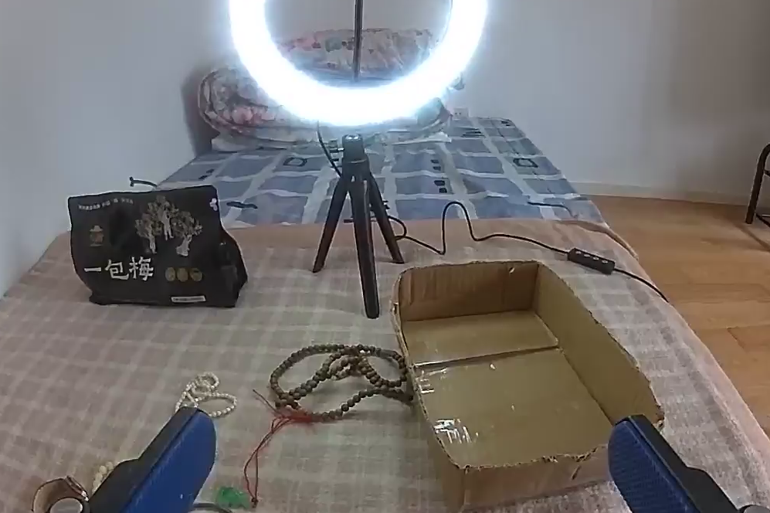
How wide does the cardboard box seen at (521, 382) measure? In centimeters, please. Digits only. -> 18.3
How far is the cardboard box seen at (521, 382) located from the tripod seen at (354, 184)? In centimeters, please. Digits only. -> 28.5
